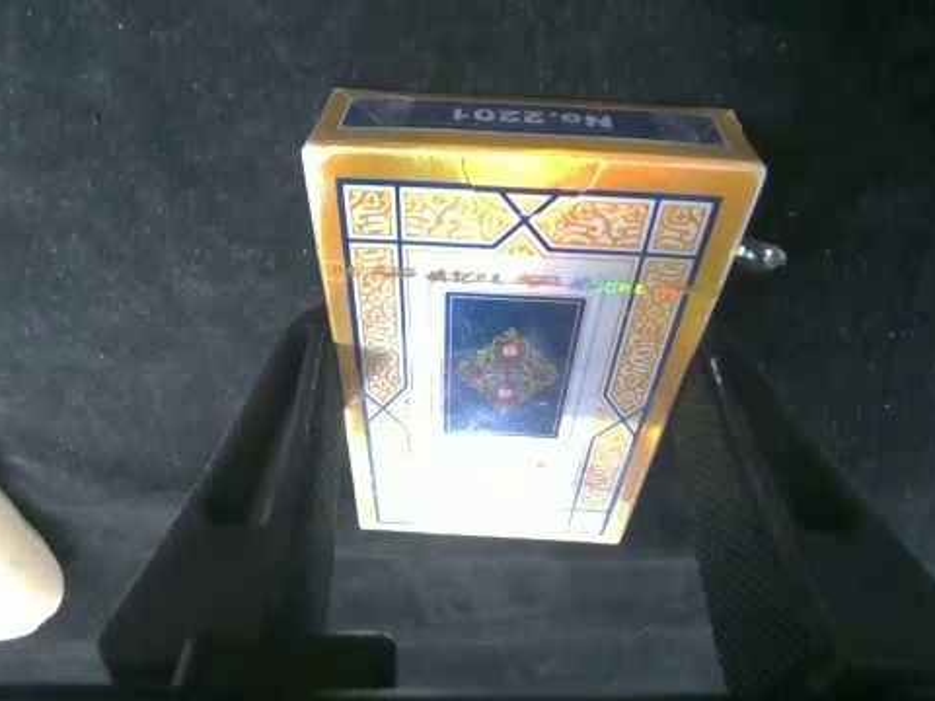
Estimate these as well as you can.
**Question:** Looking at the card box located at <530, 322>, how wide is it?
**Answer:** 66 mm

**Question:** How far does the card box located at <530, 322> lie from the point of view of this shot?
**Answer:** 112 mm

